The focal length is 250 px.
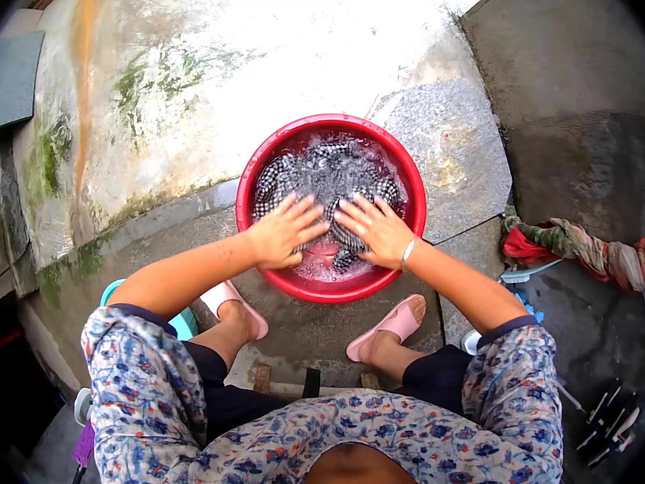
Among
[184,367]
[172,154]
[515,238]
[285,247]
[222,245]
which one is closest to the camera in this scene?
[184,367]

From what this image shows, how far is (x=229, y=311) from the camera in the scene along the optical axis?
0.527 meters

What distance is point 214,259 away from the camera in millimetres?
321

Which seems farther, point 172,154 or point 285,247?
point 172,154

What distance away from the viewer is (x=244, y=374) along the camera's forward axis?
2.193 ft

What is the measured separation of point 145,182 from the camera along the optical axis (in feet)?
1.984

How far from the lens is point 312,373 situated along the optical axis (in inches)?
18.54

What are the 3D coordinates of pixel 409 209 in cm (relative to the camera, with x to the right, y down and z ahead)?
(18.5, -6.9, 50.1)

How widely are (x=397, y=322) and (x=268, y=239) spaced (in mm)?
396

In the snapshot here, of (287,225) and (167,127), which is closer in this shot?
(287,225)

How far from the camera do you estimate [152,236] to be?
56.5cm

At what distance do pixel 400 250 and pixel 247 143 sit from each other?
0.459 meters

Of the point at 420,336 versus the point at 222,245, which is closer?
the point at 222,245

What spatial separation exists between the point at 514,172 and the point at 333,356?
2.515 ft

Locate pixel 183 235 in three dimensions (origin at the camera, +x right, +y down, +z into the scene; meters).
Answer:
(-0.363, -0.015, 0.576)

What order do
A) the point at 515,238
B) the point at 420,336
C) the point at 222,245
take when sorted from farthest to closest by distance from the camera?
the point at 420,336 → the point at 515,238 → the point at 222,245

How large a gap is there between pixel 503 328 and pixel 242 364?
2.252 feet

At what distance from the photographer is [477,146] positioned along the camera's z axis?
0.546 m

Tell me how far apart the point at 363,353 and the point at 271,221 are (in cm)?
42.4

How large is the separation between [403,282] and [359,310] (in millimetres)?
137

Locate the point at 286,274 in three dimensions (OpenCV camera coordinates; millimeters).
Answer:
(-76, 69, 526)

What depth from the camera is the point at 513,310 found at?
249 mm

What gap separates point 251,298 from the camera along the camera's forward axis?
2.033ft
